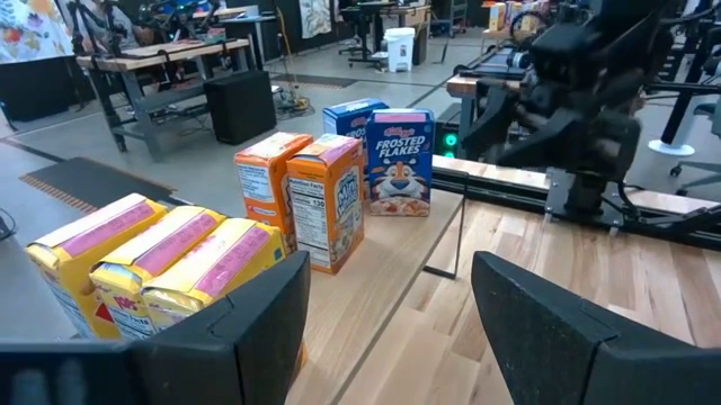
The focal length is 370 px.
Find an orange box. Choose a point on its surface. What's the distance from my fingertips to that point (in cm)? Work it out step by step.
Where the fingertips would meet: at (396, 269), depth: about 11.0 cm
Orange box: at (327, 164), depth: about 30.5 cm
Ahead = object depth - fingertip depth = 30.5 - 11.0 = 19.5 cm
Right of the fingertips: about -4.0 cm
Down from the fingertips: about -5.3 cm
Total distance = sqrt(ahead^2 + right^2 + down^2) = sqrt(19.5^2 + (-4.0)^2 + (-5.3)^2) = 20.6 cm
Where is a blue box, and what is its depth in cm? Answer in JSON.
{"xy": [401, 127], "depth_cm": 39.5}
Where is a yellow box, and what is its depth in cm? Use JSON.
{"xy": [241, 249], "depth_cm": 20.6}
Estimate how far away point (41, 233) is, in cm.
229.2
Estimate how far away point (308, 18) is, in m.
5.49
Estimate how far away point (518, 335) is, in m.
0.08
